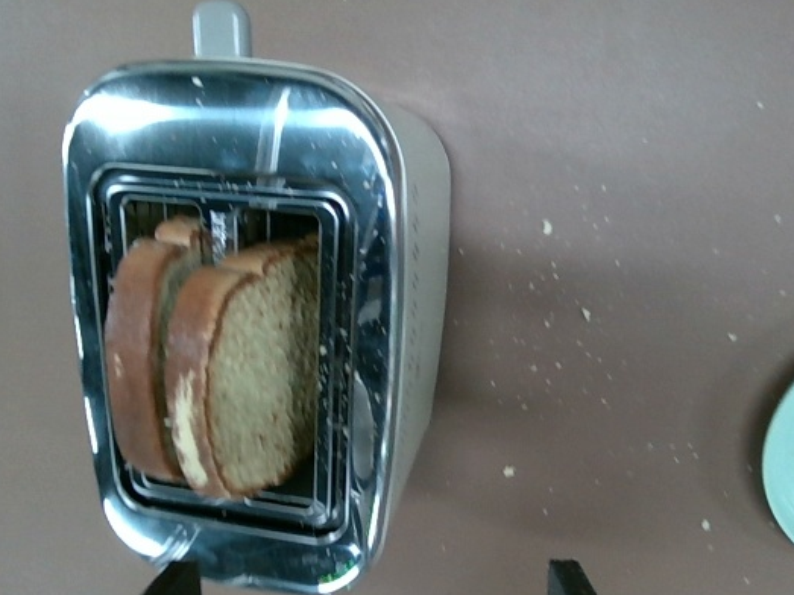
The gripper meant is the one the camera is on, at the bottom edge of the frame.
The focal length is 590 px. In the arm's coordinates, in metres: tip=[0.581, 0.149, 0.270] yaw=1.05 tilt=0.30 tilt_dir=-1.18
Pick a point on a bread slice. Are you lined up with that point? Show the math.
Bread slice: at (242, 365)
Where the gripper would land: (469, 314)
Offset right in the image ≈ -0.071 m
Offset up in the image ≈ 0.033 m, after correcting for the viewing angle (in raw pixels, the point is below the landing spot)
Image right, in the arm's axes = (cos(yaw), sin(yaw)) = (cos(1.05), sin(1.05)) = (0.498, 0.867)
Image up, in the arm's axes = (-sin(yaw), cos(yaw)) = (-0.867, 0.498)
Move = offset right × image right + offset up × image up = -0.071 × (0.498, 0.867) + 0.033 × (-0.867, 0.498) = (-0.064, -0.045) m
Target = tip + move = (0.581, 0.149) + (-0.064, -0.045) = (0.517, 0.104) m
Length of the move = √((-0.064)² + (-0.045)²) = 0.078 m
Lined up (within 0.02 m)? 0.078 ≥ 0.02, so no
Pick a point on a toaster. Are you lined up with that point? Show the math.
Toaster: at (261, 149)
Where the gripper would land: (469, 314)
Offset right in the image ≈ -0.064 m
Offset up in the image ≈ 0.114 m
Image right, in the arm's axes = (cos(yaw), sin(yaw)) = (cos(1.05), sin(1.05)) = (0.498, 0.867)
Image up, in the arm's axes = (-sin(yaw), cos(yaw)) = (-0.867, 0.498)
Move = offset right × image right + offset up × image up = -0.064 × (0.498, 0.867) + 0.114 × (-0.867, 0.498) = (-0.131, 0.001) m
Target = tip + move = (0.581, 0.149) + (-0.131, 0.001) = (0.450, 0.150) m
Length of the move = √((-0.131)² + 0.001²) = 0.131 m
Lined up (within 0.02 m)? 0.131 ≥ 0.02, so no
